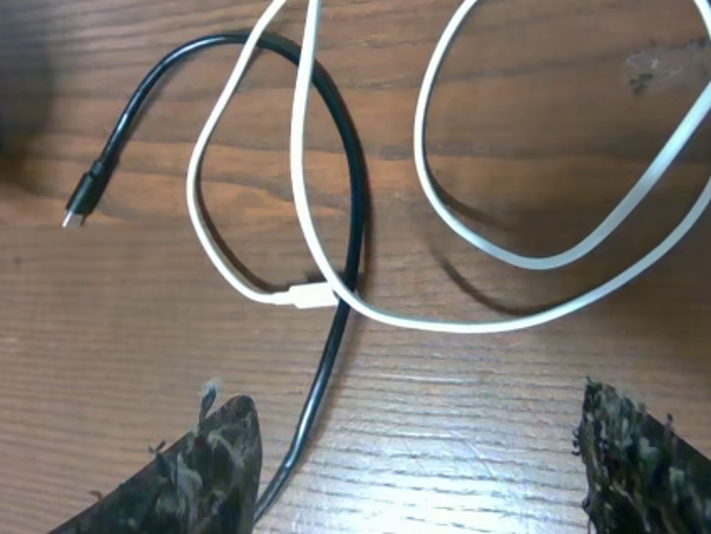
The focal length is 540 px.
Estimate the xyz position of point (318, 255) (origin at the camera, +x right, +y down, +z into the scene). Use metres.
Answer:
(-0.013, -0.004, 0.199)

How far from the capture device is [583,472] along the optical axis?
16.1cm

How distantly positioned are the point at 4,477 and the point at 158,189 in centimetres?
14.4

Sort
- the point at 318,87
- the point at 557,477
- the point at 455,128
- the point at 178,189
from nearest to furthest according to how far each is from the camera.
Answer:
1. the point at 557,477
2. the point at 455,128
3. the point at 318,87
4. the point at 178,189

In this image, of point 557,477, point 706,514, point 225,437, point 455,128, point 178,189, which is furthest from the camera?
point 178,189

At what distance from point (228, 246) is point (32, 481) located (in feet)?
0.445

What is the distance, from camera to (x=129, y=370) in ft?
0.757

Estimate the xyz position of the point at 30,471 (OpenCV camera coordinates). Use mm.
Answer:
(-138, 87, 247)

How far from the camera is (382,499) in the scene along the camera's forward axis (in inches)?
7.28

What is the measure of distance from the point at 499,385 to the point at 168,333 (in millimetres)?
132

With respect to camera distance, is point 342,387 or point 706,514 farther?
point 342,387

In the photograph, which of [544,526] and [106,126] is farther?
[106,126]

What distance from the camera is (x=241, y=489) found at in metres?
0.097

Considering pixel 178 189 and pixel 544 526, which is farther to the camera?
pixel 178 189

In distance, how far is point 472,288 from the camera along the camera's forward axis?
179 mm

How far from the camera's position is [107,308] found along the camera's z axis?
0.238 meters

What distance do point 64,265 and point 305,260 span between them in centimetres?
11.8

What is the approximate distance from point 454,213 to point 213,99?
113mm

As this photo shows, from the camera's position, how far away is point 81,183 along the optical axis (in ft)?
0.798

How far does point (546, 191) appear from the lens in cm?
17.1

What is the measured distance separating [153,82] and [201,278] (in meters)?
0.088

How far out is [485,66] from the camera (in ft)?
0.599

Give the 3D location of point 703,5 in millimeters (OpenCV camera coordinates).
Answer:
(108, -81, 156)
